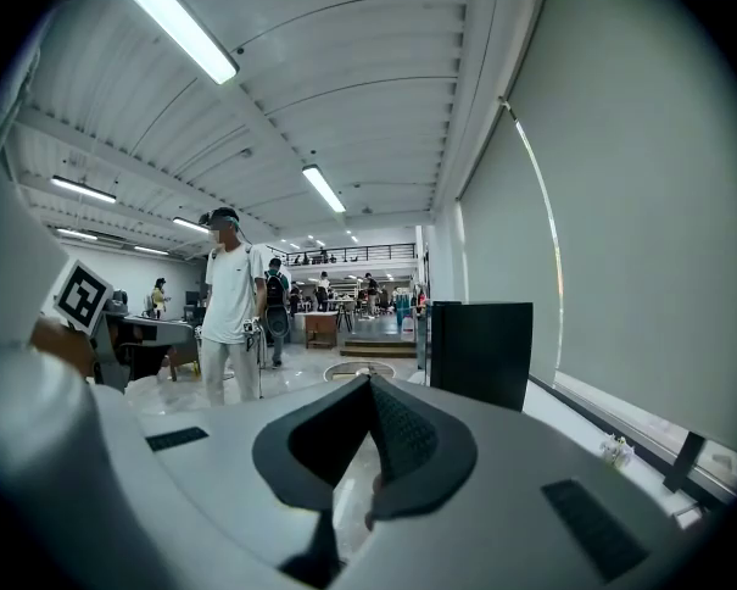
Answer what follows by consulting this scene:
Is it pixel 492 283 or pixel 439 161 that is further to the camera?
pixel 439 161

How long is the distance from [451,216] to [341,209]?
5.753 feet

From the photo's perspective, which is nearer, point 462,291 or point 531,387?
point 531,387

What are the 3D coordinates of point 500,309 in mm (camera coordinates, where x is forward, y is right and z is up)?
(550, 448, -50)

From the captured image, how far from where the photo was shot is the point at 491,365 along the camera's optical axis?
554 mm

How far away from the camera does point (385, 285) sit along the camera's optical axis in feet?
15.424

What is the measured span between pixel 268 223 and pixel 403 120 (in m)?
3.548

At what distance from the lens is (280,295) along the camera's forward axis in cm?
268.4

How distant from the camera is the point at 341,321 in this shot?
14.727 feet

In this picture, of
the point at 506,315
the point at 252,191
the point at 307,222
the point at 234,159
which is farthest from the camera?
the point at 307,222

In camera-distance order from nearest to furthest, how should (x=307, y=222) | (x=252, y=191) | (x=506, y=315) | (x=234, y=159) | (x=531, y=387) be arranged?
(x=506, y=315)
(x=531, y=387)
(x=234, y=159)
(x=252, y=191)
(x=307, y=222)

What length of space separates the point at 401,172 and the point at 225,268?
2.523m

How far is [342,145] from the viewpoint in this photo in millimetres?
1807

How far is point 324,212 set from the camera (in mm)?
3531

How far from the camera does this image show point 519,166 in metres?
0.931

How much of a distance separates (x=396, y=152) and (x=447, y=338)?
2.367 m

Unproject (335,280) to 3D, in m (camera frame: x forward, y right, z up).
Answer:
(4.537, -0.819, 0.348)

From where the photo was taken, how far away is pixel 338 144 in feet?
5.847

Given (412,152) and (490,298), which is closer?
(490,298)

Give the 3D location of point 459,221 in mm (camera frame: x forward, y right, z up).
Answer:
(2510, 1385, 1115)

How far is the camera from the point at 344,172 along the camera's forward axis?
2332 millimetres

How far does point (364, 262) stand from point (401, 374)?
9.325 ft

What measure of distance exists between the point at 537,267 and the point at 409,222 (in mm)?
3069
